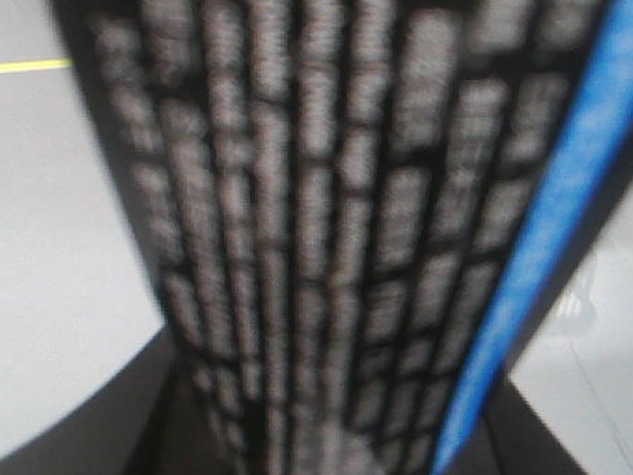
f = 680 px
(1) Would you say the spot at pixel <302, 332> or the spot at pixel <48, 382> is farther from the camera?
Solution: spot at pixel <48, 382>
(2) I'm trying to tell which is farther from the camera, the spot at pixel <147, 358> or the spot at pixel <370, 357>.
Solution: spot at pixel <147, 358>
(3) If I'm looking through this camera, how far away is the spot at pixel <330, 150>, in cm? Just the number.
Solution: 4.8
